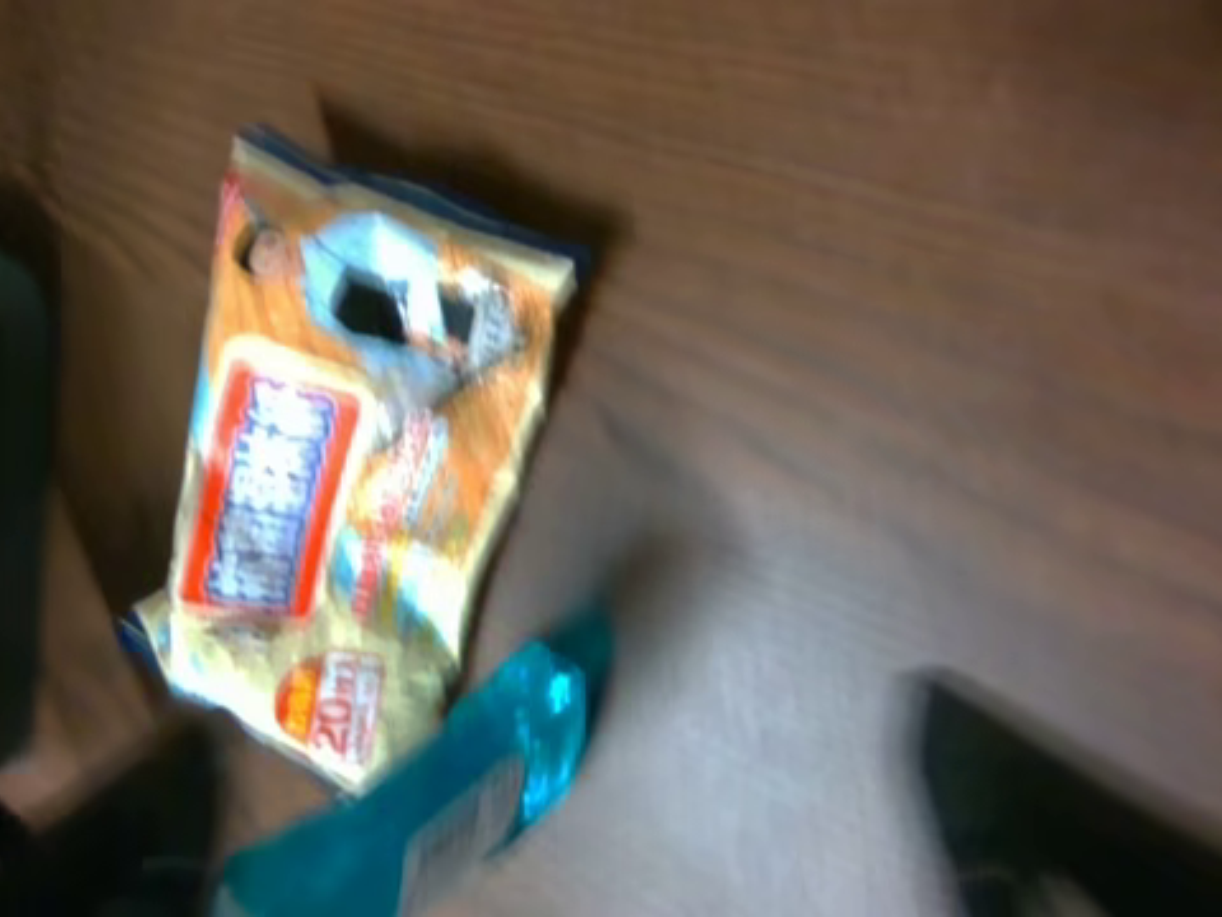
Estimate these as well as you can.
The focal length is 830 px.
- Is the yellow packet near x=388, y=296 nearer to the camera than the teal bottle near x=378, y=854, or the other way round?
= teal bottle
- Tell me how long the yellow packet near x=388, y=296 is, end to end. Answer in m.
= 0.187
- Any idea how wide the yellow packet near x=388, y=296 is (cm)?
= 10.2
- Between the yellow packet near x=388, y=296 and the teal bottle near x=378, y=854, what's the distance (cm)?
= 15.0
